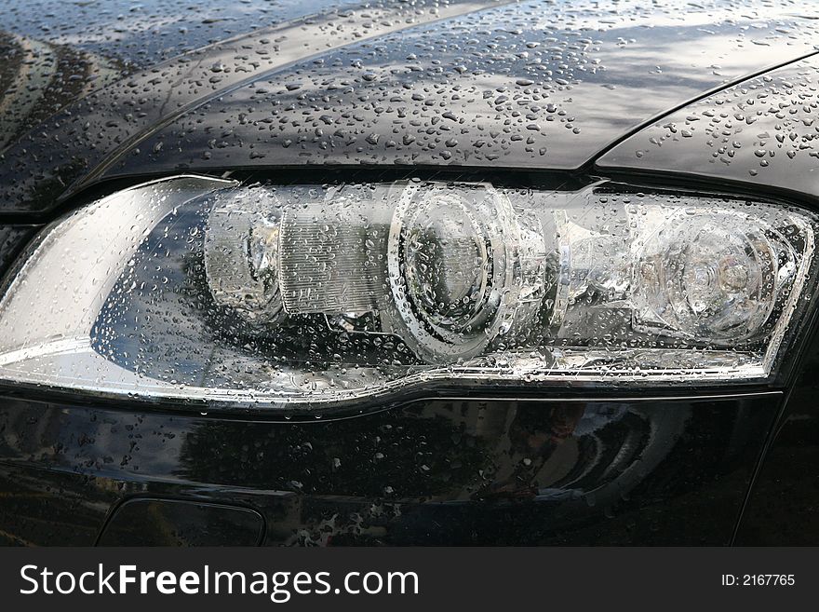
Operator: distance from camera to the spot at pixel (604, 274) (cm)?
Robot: 93.2 cm
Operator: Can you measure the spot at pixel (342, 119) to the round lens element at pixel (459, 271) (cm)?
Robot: 15.0 cm
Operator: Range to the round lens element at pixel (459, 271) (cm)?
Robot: 93.3 cm
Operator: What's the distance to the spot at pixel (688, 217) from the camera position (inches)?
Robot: 36.5 in
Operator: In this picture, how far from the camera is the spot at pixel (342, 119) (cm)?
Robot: 96.5 cm
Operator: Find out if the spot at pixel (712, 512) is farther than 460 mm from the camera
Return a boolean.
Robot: True
